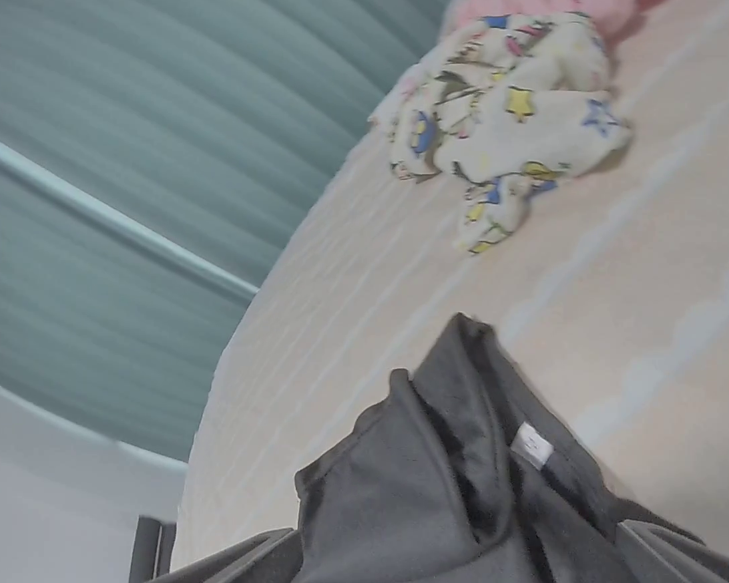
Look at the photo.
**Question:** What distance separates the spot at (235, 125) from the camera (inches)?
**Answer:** Roughly 56.3 in

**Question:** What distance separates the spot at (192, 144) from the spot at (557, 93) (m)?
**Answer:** Roughly 1.618 m

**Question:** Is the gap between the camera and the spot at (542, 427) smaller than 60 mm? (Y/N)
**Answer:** N

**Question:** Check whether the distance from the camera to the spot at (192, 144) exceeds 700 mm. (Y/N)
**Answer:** Y

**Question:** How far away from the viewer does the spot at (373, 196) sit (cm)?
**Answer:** Roughly 59.0 cm

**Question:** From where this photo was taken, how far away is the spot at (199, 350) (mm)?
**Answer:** Roughly 1928 mm

